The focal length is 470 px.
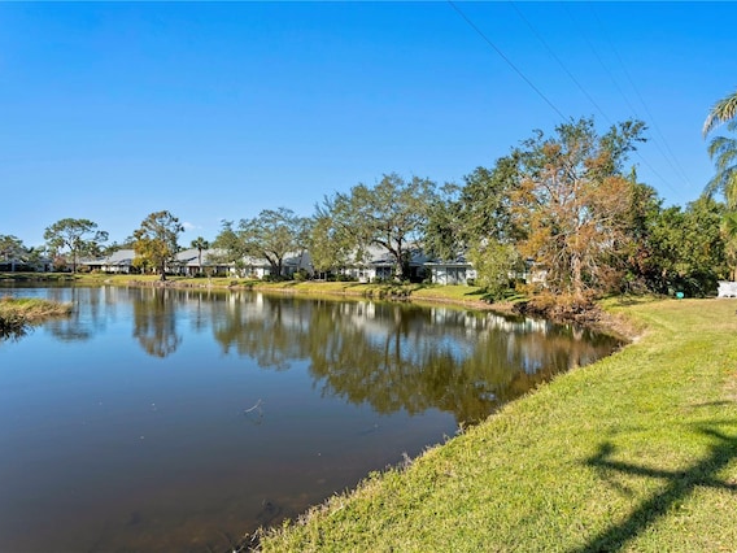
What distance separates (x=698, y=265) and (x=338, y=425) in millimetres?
28266

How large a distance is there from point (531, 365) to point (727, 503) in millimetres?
10616

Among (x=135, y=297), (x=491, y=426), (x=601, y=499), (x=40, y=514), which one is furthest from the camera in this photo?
(x=135, y=297)

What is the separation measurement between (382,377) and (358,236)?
117 ft

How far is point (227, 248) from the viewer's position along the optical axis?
204 ft

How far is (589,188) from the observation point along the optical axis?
2609 centimetres

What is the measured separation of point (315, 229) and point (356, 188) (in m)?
7.52

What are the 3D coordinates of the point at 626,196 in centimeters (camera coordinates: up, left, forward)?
(455, -1470, 2613)

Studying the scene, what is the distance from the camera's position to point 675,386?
7985 millimetres

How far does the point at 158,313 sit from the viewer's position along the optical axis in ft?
94.3

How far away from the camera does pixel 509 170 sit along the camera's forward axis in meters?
36.0

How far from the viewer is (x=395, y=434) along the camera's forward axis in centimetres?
843

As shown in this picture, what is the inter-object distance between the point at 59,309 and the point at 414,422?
24910mm

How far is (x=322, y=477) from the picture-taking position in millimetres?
6668

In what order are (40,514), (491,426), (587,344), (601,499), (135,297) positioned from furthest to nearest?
(135,297) → (587,344) → (491,426) → (40,514) → (601,499)

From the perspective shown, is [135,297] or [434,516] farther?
[135,297]

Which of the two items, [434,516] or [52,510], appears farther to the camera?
[52,510]

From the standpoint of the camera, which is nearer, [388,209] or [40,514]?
[40,514]

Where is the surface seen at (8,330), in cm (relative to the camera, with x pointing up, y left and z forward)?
(-226, 1512, 2008)

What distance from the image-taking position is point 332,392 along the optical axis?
1131 centimetres

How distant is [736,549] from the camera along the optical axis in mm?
3337

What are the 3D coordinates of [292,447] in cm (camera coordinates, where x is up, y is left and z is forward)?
(-284, 126, 780)

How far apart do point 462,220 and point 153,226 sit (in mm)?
49217
